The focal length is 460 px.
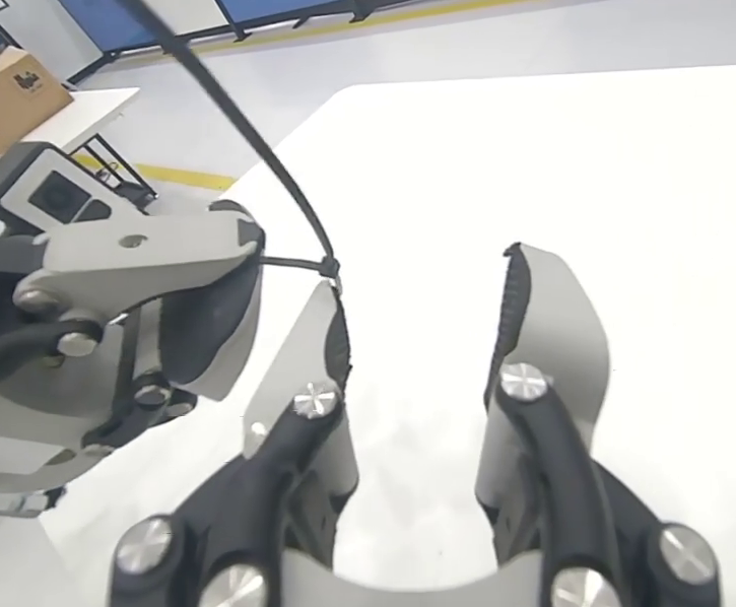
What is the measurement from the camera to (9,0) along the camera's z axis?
4220mm

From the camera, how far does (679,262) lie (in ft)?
0.84

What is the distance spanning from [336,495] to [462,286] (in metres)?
0.26

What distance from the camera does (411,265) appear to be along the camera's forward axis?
1.209 feet

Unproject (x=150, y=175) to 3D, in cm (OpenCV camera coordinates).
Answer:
(-111.8, -69.7, 264.1)

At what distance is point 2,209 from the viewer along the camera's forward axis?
208mm

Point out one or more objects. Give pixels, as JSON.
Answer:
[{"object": "zip tie", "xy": [206, 78]}]

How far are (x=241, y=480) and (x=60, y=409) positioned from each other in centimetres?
10.1

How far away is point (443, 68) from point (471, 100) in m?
1.76

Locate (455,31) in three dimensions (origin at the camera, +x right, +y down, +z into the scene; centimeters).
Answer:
(44.9, -137.6, 216.7)

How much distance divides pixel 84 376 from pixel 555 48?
2.08 meters

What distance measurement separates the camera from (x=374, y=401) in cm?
31.0

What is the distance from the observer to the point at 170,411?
0.519 ft

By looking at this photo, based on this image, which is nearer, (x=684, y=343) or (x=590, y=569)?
(x=590, y=569)

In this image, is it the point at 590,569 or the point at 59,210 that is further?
the point at 59,210

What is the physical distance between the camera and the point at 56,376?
0.15 meters

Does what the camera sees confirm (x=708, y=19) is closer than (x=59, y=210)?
No

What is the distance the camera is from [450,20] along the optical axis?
226.2 cm
